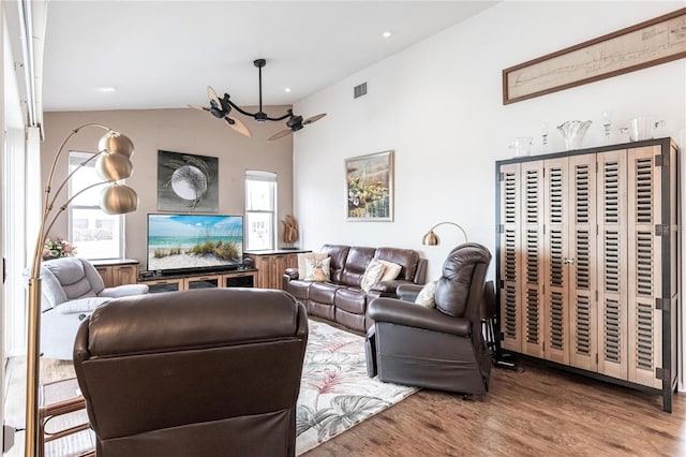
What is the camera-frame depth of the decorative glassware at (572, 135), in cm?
327.0
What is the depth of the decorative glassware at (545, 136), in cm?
366.8
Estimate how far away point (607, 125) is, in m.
3.308
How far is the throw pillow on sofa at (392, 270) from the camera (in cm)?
488.1
